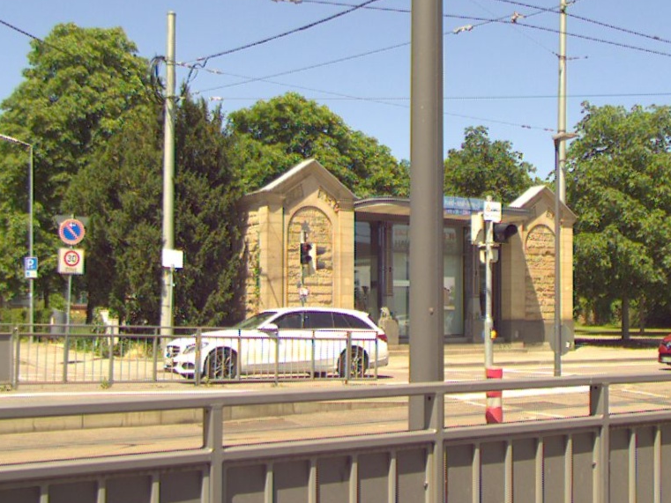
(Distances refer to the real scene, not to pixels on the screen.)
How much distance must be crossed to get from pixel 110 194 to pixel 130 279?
9.47 ft

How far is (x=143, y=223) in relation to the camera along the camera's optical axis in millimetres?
23185

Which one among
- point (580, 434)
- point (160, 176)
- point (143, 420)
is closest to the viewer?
point (580, 434)

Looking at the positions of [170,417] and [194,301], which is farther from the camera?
[194,301]

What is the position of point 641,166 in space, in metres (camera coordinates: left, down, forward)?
(-11.73, -3.12, 33.74)

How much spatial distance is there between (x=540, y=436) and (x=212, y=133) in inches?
679

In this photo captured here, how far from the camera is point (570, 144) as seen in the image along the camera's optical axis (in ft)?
119

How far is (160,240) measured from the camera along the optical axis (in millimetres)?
23170

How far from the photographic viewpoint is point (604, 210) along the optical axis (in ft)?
109

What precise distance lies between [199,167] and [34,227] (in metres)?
14.6

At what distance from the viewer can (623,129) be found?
34.3m

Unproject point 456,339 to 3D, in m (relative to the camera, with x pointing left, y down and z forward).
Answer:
(-3.80, 2.69, 27.41)

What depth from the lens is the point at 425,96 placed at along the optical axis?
2.70 m

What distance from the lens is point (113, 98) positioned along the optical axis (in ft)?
123

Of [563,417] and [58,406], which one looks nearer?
[58,406]

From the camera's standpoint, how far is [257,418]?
11082 mm

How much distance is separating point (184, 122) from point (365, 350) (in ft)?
31.8

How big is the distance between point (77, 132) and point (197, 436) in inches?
1356

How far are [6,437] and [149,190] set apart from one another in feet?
51.2

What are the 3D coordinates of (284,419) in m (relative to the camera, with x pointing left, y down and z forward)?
(0.66, 2.08, 11.04)

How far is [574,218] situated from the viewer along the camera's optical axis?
34331mm

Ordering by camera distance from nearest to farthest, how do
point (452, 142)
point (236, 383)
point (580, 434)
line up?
point (580, 434), point (236, 383), point (452, 142)

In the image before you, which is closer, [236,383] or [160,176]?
[236,383]
